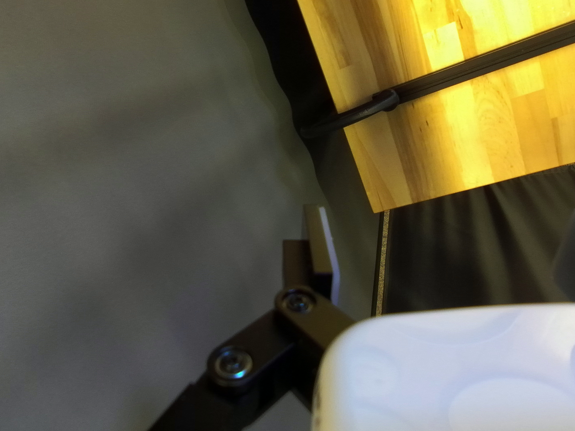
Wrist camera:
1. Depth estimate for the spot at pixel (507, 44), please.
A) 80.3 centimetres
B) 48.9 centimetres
B
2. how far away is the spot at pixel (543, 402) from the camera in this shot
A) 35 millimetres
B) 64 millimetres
B
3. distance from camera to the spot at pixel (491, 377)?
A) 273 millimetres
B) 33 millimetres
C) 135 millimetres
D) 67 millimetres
D
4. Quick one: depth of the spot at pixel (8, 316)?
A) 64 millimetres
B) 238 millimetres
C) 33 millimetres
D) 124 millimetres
B
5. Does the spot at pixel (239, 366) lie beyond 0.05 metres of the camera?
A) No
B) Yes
B
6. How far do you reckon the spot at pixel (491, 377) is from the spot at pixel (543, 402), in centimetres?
0.7 centimetres
